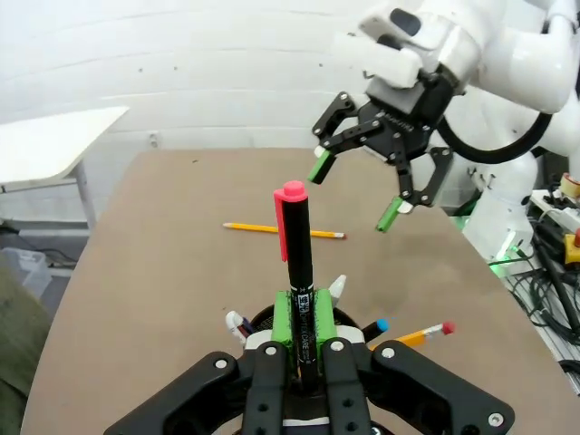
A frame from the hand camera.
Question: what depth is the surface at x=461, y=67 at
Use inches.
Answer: 10.3 in

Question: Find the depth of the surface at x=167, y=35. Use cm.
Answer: 138.0 cm

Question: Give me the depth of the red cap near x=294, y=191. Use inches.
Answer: 4.3 in

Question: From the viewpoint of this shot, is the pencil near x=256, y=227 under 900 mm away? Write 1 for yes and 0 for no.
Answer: 1

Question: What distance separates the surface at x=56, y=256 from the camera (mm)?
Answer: 1568 mm

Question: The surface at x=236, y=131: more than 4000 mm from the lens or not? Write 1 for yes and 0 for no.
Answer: 0

